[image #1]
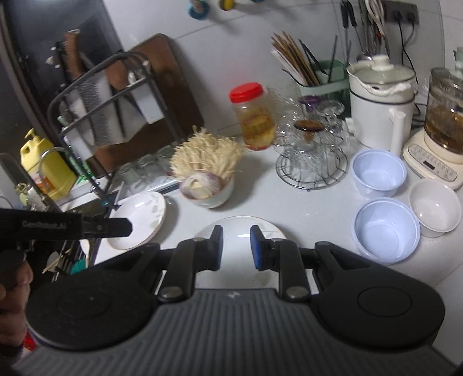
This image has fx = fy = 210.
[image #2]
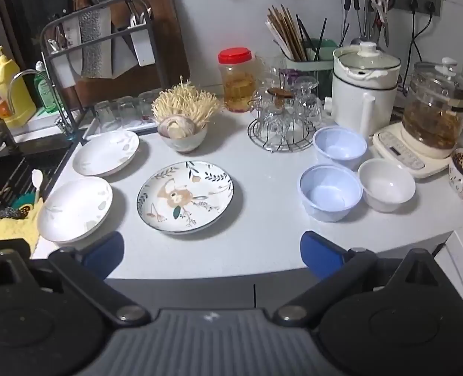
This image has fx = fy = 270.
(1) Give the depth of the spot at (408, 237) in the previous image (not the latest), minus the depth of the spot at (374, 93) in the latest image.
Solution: -0.285 meters.
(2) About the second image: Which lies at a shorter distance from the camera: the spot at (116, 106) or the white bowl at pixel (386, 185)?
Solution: The white bowl at pixel (386, 185).
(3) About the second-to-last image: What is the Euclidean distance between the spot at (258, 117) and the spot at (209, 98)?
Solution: Approximately 0.160 meters.
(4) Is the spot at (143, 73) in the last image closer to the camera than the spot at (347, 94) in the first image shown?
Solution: No.
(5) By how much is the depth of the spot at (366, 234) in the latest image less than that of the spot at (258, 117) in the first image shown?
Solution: 0.114 meters.
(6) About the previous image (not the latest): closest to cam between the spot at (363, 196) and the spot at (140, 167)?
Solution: The spot at (363, 196).
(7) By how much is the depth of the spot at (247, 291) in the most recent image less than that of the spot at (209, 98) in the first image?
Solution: 0.142 meters.
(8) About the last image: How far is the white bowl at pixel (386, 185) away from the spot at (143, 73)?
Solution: Approximately 0.667 meters.
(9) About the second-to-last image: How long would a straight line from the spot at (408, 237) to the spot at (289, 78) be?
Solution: Approximately 0.514 meters.
